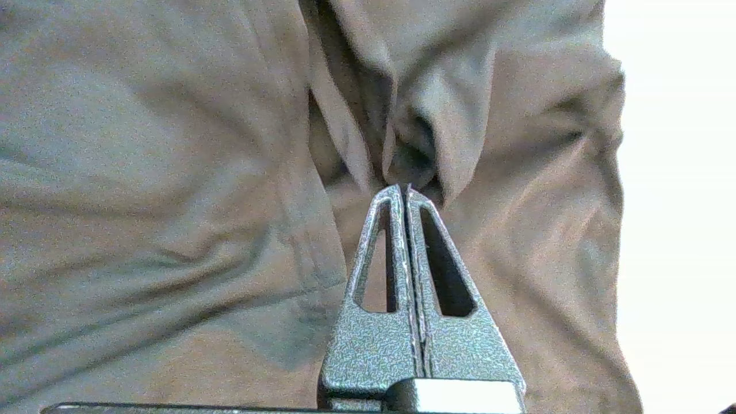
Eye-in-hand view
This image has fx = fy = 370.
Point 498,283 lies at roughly 21.9 centimeters from the camera.
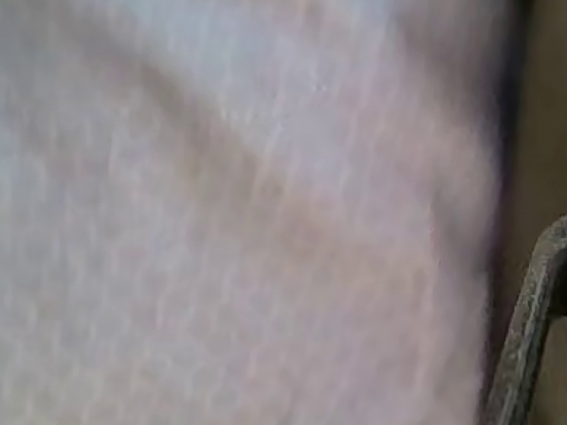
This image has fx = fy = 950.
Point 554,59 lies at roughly 24.5 centimeters from the camera.
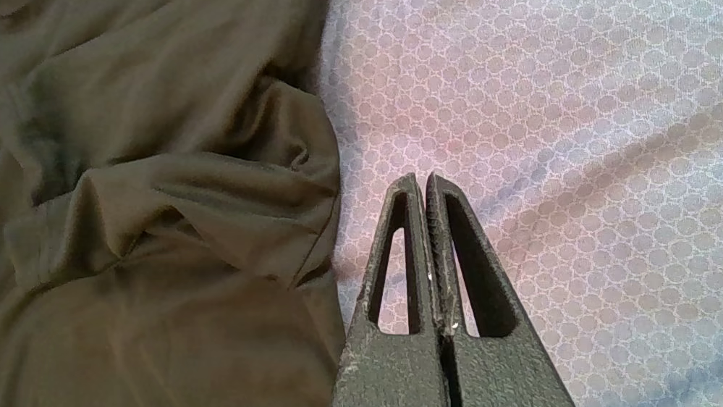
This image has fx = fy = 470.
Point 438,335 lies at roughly 8.2 centimeters from the camera.
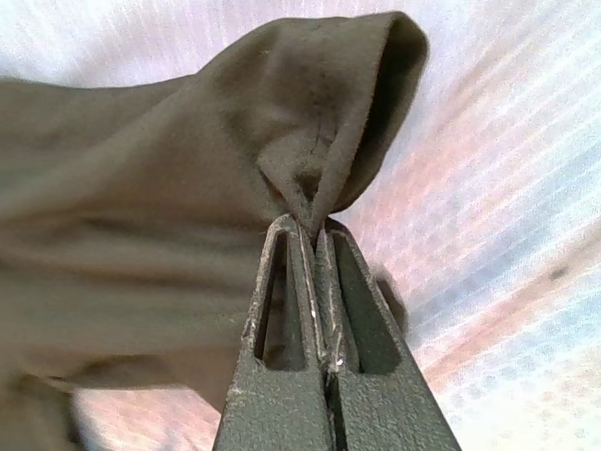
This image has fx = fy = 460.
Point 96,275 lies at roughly 17.6 centimeters from the camera.
